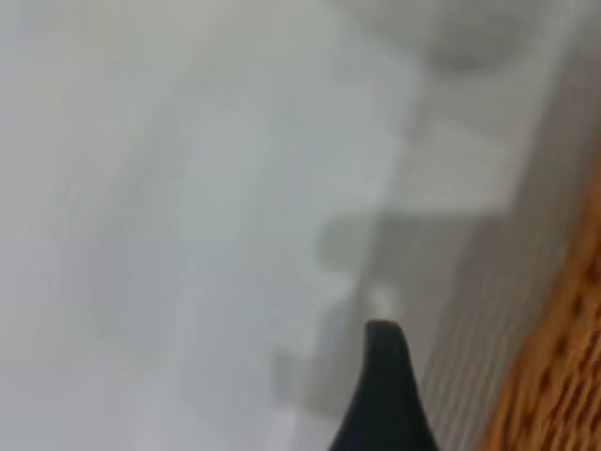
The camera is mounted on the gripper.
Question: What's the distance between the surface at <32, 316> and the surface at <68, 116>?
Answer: The Euclidean distance from the surface at <32, 316> to the surface at <68, 116> measures 3.9 inches.

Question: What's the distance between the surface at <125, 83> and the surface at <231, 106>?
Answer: The Euclidean distance from the surface at <125, 83> to the surface at <231, 106> measures 2.2 inches.

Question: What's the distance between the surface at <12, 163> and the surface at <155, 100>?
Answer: The Euclidean distance from the surface at <12, 163> to the surface at <155, 100> measures 3.2 inches.

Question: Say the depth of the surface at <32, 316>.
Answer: In this image, the depth of the surface at <32, 316> is roughly 11.2 inches.

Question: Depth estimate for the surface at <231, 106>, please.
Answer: The estimated depth of the surface at <231, 106> from the camera is 10.5 inches.

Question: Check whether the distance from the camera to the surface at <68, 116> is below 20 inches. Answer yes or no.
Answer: Yes.

